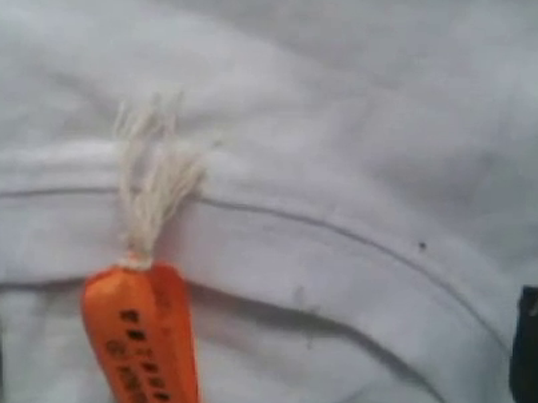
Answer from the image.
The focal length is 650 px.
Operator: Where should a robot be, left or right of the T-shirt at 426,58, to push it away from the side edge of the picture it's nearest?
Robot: Right
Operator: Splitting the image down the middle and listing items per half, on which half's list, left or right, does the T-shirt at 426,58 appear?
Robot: Right
